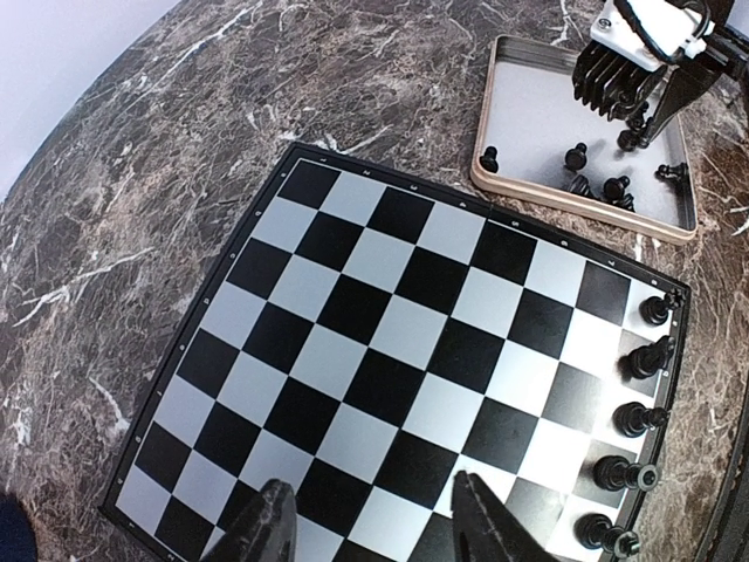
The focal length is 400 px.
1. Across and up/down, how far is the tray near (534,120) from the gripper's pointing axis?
right: 12.5 cm, up: 9.0 cm
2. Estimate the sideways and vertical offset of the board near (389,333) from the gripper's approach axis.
right: 0.9 cm, down: 2.1 cm
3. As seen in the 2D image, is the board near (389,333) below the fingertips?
no
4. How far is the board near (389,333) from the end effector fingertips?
11.9 cm
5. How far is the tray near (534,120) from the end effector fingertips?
28.0 cm
